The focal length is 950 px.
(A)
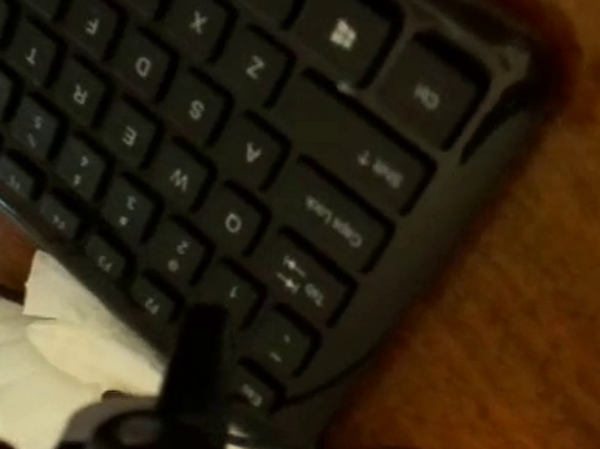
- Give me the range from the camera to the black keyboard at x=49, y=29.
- 257 mm
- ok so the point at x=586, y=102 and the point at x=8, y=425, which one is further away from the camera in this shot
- the point at x=8, y=425
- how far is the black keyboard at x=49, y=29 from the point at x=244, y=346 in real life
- 100 mm
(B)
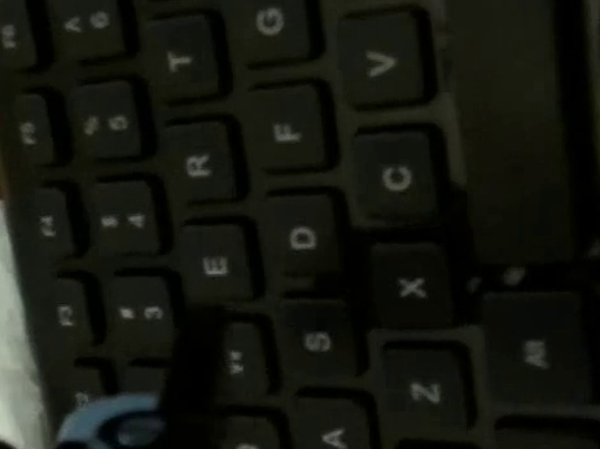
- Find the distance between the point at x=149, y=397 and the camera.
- 173 mm
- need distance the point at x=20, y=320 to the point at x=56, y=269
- 25 mm
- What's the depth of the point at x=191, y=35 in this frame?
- 164 mm
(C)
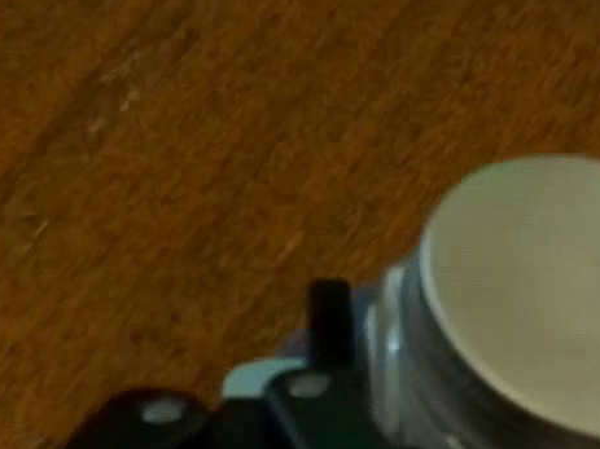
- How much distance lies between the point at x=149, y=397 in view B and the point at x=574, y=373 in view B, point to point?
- 76 mm
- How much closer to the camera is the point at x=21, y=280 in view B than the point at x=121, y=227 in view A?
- 63 mm
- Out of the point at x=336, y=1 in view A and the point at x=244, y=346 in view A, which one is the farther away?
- the point at x=244, y=346 in view A
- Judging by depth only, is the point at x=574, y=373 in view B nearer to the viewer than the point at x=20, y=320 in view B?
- yes
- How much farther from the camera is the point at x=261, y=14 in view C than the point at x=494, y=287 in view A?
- 36 mm
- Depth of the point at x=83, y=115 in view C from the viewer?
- 249 mm
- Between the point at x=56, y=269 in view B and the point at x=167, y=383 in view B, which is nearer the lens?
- the point at x=167, y=383 in view B
